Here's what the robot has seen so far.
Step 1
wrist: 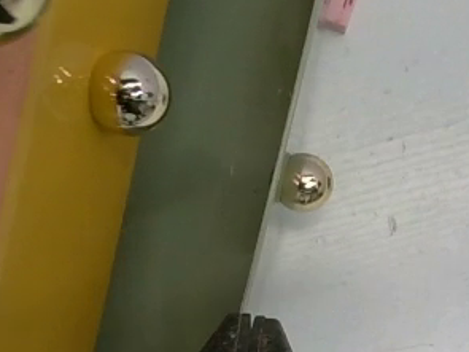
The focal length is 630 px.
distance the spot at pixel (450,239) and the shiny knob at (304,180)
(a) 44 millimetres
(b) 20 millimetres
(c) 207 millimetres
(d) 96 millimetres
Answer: d
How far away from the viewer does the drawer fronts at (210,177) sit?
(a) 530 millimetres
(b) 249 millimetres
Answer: b
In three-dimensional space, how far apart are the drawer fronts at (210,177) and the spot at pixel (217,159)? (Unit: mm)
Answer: 8 millimetres
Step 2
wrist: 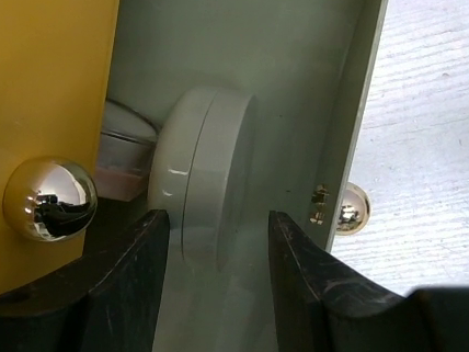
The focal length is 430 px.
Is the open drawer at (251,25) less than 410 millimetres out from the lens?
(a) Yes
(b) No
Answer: a
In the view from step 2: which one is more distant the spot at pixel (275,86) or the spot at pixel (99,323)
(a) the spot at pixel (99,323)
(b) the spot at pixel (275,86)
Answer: b
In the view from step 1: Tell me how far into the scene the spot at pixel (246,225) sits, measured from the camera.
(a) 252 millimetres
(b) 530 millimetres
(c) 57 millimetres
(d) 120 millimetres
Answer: a
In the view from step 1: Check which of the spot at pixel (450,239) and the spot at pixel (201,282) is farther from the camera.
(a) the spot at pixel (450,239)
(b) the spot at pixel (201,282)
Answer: a
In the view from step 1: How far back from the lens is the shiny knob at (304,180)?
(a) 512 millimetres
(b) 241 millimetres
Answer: b
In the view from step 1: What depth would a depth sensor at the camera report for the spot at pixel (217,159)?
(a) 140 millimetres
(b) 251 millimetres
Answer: b
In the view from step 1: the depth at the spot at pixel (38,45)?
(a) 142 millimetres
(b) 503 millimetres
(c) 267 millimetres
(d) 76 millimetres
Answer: a
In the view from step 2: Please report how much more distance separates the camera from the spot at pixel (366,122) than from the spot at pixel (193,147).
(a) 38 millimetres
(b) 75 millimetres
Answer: b
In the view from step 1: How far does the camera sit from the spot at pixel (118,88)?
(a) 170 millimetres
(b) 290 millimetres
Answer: a
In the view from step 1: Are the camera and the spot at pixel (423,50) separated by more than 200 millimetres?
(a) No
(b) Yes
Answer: b
